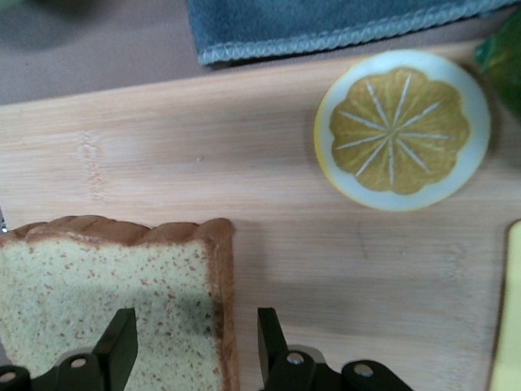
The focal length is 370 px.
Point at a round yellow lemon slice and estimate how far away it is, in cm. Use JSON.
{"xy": [402, 123], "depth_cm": 13.1}
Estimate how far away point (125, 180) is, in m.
0.177
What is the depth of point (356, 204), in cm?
14.7
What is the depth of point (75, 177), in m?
0.186
